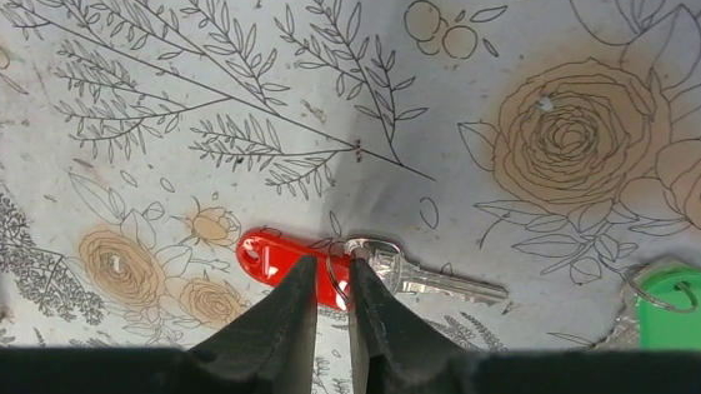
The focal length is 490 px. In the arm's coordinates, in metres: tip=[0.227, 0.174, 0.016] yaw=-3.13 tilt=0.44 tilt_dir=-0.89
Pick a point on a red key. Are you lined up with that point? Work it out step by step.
Red key: pixel (268, 255)
Where the gripper would land: (343, 246)
Error right in the picture ≈ -0.026 m
Error up in the picture ≈ -0.008 m
Picture right, in the arm's axes = (cos(yaw), sin(yaw)) = (cos(-3.13), sin(-3.13)) = (-1.000, -0.012)
Picture up, in the arm's axes = (-sin(yaw), cos(yaw)) = (0.012, -1.000)
Move = error right × picture right + error up × picture up = -0.026 × (-1.000, -0.012) + (-0.008) × (0.012, -1.000) = (0.026, 0.008) m
Target = tip + move = (0.227, 0.174) + (0.026, 0.008) = (0.253, 0.182) m
Length of the move = √(0.026² + 0.008²) = 0.027 m
Lined up (within 0.02 m)? 0.027 ≥ 0.02, so no
